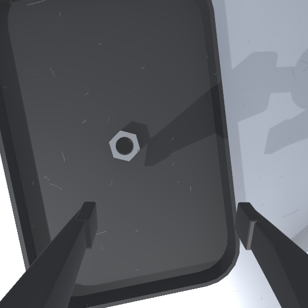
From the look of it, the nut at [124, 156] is 16.4 cm from the camera.
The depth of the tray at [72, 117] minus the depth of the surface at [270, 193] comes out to -2.9 cm.
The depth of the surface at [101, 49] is 16.5 cm.
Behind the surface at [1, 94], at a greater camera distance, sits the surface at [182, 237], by 2.8 cm.
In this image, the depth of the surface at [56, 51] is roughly 16.2 cm.
